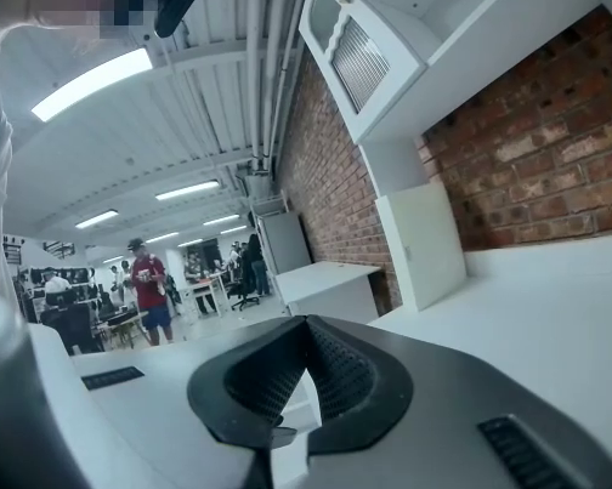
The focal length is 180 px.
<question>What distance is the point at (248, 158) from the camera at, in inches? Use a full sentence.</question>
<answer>Seen from the camera, the point at (248, 158) lies at a depth of 105.6 in.</answer>
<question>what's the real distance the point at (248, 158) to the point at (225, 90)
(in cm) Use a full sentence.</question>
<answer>A straight line from the point at (248, 158) to the point at (225, 90) would be 121.7 cm long.</answer>
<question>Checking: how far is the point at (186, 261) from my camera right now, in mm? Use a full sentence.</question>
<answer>Looking through the camera, the point at (186, 261) is about 3806 mm away.</answer>
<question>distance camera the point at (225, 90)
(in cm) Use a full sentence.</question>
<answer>Along the camera's viewing axis, the point at (225, 90) is 149.6 cm out.</answer>
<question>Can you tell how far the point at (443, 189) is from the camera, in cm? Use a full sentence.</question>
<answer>The estimated depth of the point at (443, 189) from the camera is 45.0 cm.</answer>
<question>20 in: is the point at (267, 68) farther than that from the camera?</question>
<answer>yes</answer>
